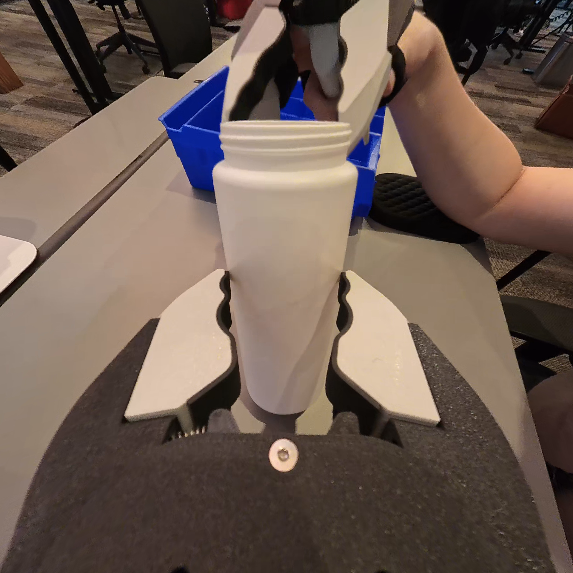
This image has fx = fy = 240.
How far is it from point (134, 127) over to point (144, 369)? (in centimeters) Looks like 59.6 centimeters.
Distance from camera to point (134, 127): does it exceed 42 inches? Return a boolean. False
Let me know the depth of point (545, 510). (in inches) 8.1 inches.
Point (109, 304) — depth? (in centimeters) Depth: 27.7 centimeters.
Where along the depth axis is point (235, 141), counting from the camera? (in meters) Point (235, 141) sits about 0.090 meters away.
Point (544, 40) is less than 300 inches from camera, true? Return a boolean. True
